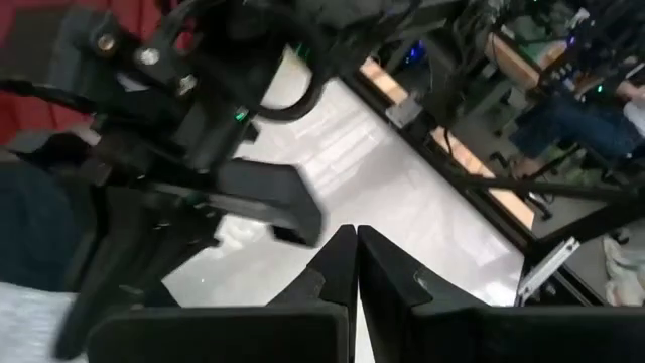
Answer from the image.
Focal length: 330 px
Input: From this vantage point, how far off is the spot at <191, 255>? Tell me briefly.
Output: About 17 cm from the camera.
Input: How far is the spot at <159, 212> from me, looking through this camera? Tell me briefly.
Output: Roughly 14 cm.
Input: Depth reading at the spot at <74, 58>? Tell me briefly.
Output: It's about 11 cm away.
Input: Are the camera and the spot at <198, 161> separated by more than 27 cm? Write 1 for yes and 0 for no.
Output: 0
